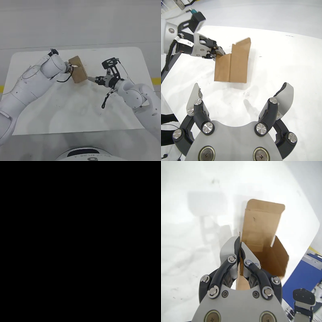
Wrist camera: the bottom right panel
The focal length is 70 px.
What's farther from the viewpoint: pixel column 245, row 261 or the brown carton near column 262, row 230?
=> The brown carton near column 262, row 230 is deeper.
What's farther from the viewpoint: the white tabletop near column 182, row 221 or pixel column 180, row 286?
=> Pixel column 180, row 286 is deeper.
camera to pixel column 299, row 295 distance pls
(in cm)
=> Looks like 20.2 centimeters.
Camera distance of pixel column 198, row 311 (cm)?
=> Roughly 4.6 centimeters from the viewpoint.
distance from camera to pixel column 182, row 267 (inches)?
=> That's 6.3 inches.
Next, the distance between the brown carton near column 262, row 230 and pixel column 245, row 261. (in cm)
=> They're about 9.1 centimeters apart.
